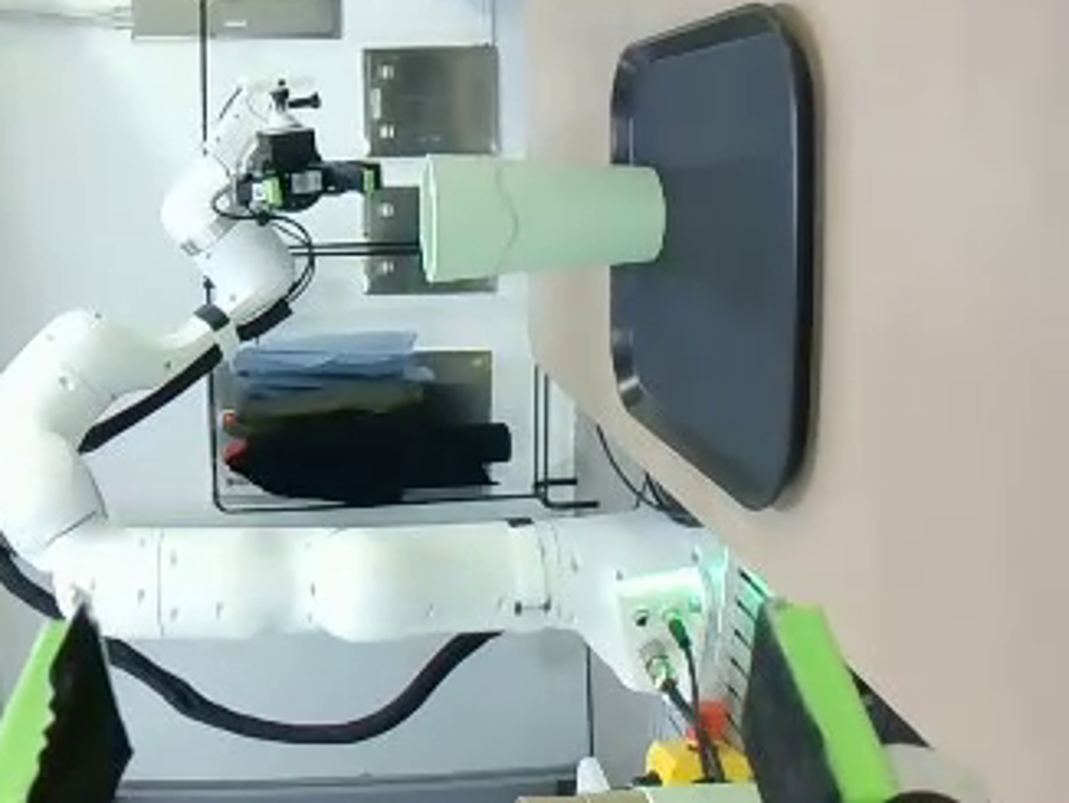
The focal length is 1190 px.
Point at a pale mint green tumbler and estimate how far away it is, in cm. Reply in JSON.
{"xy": [500, 217], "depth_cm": 76.3}
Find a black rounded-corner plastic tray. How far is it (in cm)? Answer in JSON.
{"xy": [709, 96], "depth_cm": 67.2}
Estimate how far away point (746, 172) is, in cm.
62.3
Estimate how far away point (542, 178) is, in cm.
77.5
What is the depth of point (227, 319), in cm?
130.5
